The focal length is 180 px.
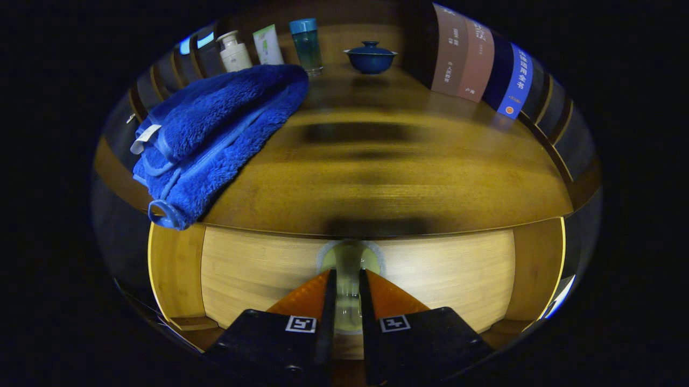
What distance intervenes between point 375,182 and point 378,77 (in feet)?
0.646

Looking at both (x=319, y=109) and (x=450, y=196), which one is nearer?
(x=450, y=196)

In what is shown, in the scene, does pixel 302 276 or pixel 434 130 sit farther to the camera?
pixel 434 130

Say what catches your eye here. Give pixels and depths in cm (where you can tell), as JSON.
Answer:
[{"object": "teal bottle", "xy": [307, 45]}, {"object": "blue lidded bowl", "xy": [370, 56]}, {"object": "wooden countertop", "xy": [377, 177], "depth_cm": 10.7}, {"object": "folded blue fluffy towel", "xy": [215, 134], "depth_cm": 9.0}, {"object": "pale tube", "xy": [267, 45]}, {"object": "white pump bottle", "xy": [234, 52]}]

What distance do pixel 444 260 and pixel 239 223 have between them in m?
0.136

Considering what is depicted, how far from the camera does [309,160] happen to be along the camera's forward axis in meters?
0.117

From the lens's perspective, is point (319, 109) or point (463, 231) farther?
point (319, 109)

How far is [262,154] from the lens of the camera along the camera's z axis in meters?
0.124

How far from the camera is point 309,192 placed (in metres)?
0.105

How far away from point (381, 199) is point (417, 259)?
0.160 ft

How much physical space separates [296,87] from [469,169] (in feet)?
0.568

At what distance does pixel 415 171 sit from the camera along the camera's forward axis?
10.8 cm

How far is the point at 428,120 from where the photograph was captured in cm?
13.1

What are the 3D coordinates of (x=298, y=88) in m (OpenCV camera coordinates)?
(-0.049, -0.126, 0.134)

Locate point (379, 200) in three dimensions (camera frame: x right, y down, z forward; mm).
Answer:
(18, 0, 100)

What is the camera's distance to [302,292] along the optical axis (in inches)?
3.22

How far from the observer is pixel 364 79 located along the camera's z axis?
176mm

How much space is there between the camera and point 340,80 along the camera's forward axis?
0.587ft
